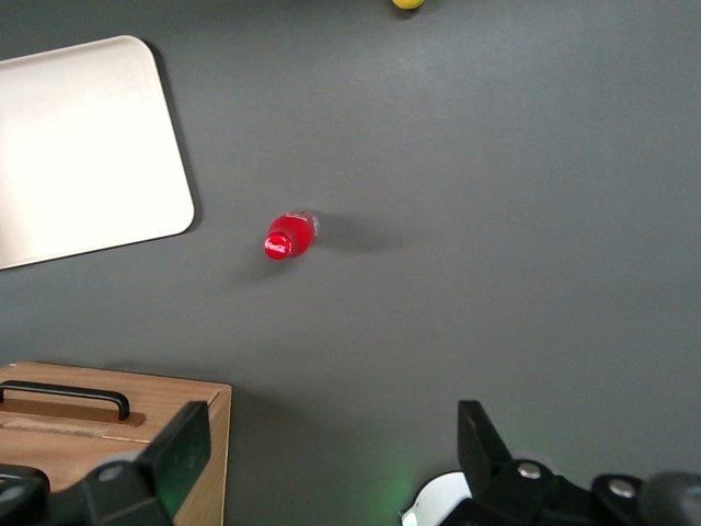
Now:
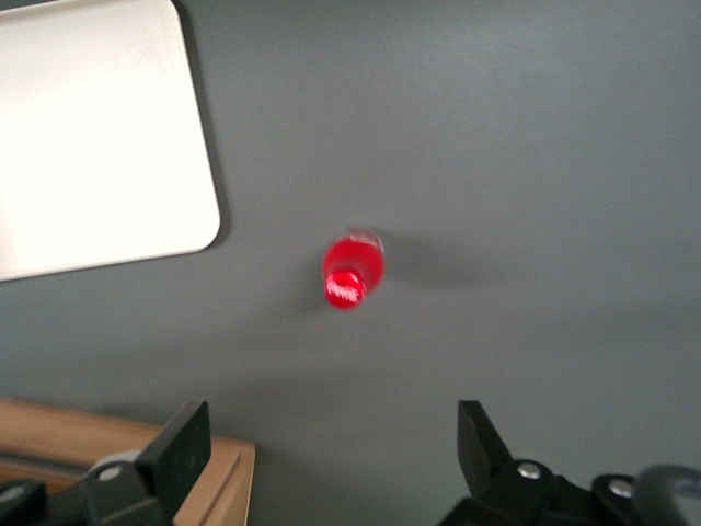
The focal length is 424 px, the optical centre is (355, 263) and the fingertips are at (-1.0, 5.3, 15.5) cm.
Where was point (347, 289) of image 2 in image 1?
[278, 246]
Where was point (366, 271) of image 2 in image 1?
[294, 235]
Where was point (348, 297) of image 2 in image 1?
[279, 253]
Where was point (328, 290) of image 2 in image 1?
[265, 247]
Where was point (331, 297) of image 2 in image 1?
[267, 251]
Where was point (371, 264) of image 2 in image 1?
[301, 232]
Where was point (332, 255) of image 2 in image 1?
[272, 227]
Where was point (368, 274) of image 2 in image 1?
[297, 238]
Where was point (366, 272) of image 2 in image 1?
[294, 236]
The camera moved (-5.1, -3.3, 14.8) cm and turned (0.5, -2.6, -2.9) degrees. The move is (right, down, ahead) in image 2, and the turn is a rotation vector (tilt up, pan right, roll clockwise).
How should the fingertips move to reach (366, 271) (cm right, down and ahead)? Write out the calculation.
Match in image 1: (294, 235)
Lens distortion: small
Corrected for the turn = (294, 235) rotated by (-0.5, 2.6, 2.9) degrees = (315, 236)
Parallax in x = 315 − 366 = -51 px
Pixels from centre = 315 − 355 = -40 px
Depth = (focal length × move right − pixels from centre × move ahead) ÷ parallax = (424 × (-5.1) − (-40) × 14.8) ÷ (-51) = (-2162.4 − (-592)) ÷ (-51) = -1570.4 ÷ (-51) = 30.8 cm
Right of the camera = (x − centre x) × depth ÷ focal length = (366 − 355) × 30.8 ÷ 424 = 0.8 cm
Down from the camera = (y − centre y) × depth ÷ focal length = (271 − 263) × 30.8 ÷ 424 = 0.6 cm
From the fingertips = (right, down, depth) − fingertips = (0.8, 0.6, 30.8) − (-1.0, 5.3, 15.5) = (1.8, -4.7, 15.3) cm
Between the fingers? no
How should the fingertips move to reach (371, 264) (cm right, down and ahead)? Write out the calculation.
Match in image 1: (301, 232)
Lens distortion: small
Corrected for the turn = (301, 232) rotated by (-0.5, 2.6, 2.9) degrees = (322, 234)
Parallax in x = 322 − 371 = -49 px
Pixels from centre = 322 − 355 = -33 px
Depth = (focal length × move right − pixels from centre × move ahead) ÷ parallax = (424 × (-5.1) − (-33) × 14.8) ÷ (-49) = (-2162.4 − (-488.4)) ÷ (-49) = -1674 ÷ (-49) = 34.2 cm
Right of the camera = (x − centre x) × depth ÷ focal length = (371 − 355) × 34.2 ÷ 424 = 1.3 cm
Down from the camera = (y − centre y) × depth ÷ focal length = (264 − 263) × 34.2 ÷ 424 = 0.1 cm
From the fingertips = (right, down, depth) − fingertips = (1.3, 0.1, 34.2) − (-1.0, 5.3, 15.5) = (2.3, -5.2, 18.7) cm
Between the fingers? no
